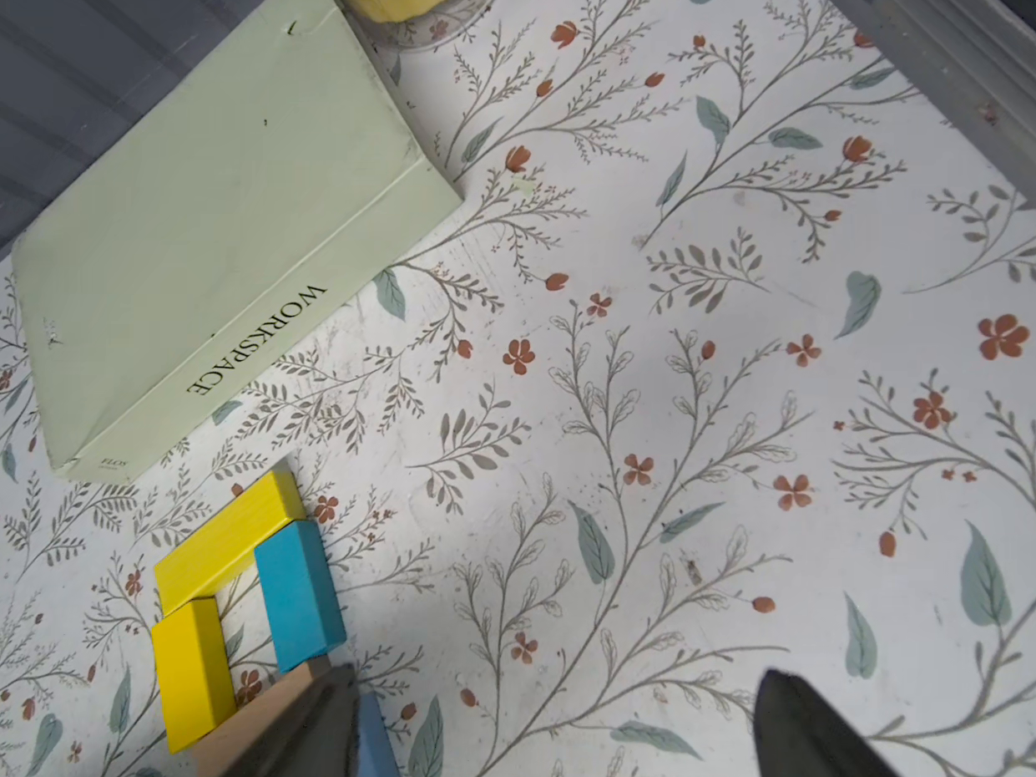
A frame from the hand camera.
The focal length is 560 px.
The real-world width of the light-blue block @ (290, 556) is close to 4 cm.
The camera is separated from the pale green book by 31 cm.
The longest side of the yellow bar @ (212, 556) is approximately 9 cm.
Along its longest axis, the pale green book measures 27 cm.
